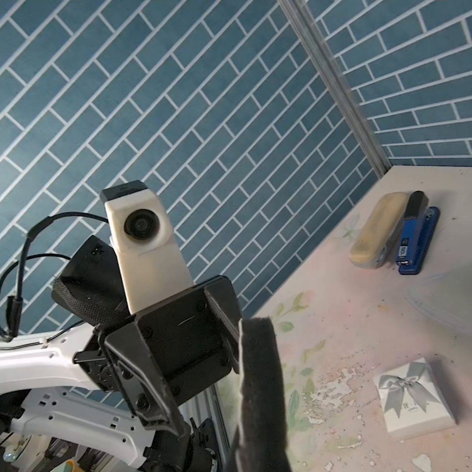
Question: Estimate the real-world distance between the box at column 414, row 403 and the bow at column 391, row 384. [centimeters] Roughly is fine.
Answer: 3 centimeters.

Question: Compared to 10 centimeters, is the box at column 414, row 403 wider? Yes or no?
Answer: No.

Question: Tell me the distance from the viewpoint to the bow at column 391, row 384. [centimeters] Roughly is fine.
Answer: 38 centimeters.

